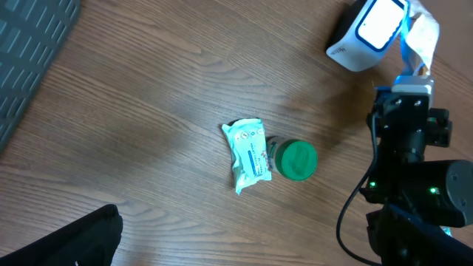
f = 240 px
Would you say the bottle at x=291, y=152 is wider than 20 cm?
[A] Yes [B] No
B
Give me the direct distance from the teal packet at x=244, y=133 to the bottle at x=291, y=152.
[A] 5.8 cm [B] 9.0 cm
B
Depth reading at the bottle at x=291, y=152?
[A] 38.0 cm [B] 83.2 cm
A
